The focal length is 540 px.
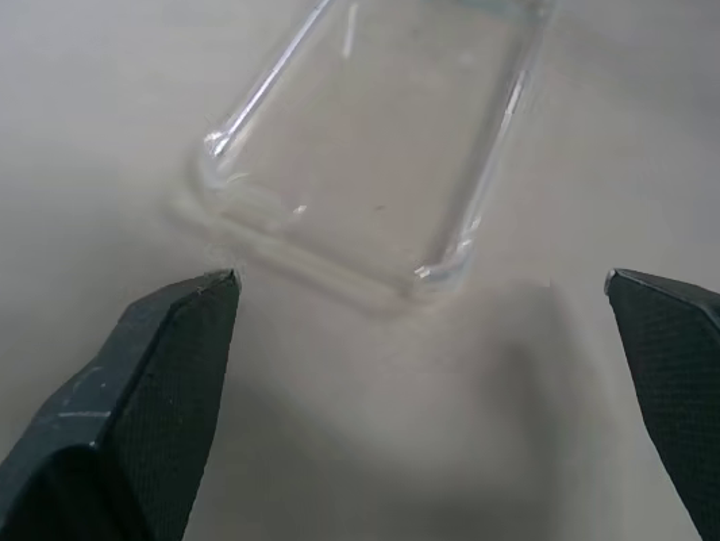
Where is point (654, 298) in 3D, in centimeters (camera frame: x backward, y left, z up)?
(-8.1, -4.6, -0.4)

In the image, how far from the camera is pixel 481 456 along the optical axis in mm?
100

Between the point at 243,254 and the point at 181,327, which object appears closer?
the point at 181,327

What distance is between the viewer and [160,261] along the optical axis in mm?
111

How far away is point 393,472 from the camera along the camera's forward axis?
3.83 inches

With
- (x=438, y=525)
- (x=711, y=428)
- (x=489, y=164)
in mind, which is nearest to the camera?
(x=711, y=428)

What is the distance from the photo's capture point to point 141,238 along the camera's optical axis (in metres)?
0.11

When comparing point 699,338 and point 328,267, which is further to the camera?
point 328,267

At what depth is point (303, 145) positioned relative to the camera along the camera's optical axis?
127 mm

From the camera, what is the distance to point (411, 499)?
9.5 centimetres

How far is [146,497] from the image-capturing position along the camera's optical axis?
0.204 ft

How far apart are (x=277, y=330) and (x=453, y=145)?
6.3cm

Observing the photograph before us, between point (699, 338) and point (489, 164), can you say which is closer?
point (699, 338)

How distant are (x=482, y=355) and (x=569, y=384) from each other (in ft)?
0.06

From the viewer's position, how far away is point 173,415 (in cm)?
7.0

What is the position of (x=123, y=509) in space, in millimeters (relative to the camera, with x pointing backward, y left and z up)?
(-60, 26, -27)

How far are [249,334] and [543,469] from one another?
62mm

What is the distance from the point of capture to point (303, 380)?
104 mm

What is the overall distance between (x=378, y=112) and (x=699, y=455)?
100 mm

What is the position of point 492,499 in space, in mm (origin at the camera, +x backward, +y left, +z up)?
(-97, -24, -42)

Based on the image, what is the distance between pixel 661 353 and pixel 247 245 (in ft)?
0.26

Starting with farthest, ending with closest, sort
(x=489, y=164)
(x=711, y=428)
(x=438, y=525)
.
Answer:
(x=489, y=164) > (x=438, y=525) > (x=711, y=428)
